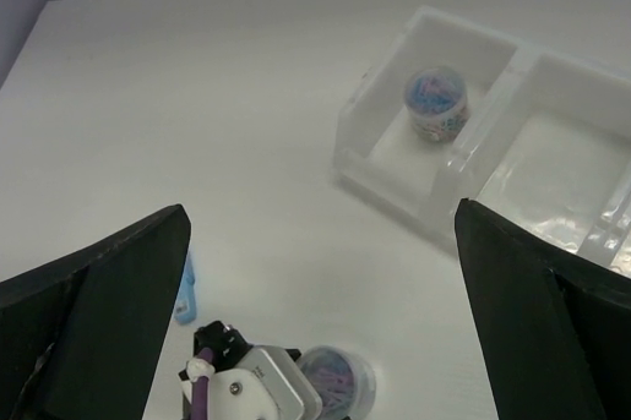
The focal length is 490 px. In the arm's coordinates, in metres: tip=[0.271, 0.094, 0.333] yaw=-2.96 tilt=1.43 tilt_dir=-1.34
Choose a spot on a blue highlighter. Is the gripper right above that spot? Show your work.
Blue highlighter: at (184, 312)
Going straight down, the gripper lands at: (458, 356)
Error right in the picture ≈ -0.266 m
Error up in the picture ≈ 0.056 m
Picture right, in the arm's axes = (cos(yaw), sin(yaw)) = (cos(-2.96), sin(-2.96)) = (-0.984, -0.181)
Picture up, in the arm's axes = (-sin(yaw), cos(yaw)) = (0.181, -0.984)
Move = error right × picture right + error up × picture up = -0.266 × (-0.984, -0.181) + 0.056 × (0.181, -0.984) = (0.272, -0.007) m
Target = tip + move = (0.271, 0.094) + (0.272, -0.007) = (0.543, 0.087) m
Length of the move = √(0.272² + (-0.007)²) = 0.272 m
Lined up (within 0.02 m)? 0.272 ≥ 0.02, so no
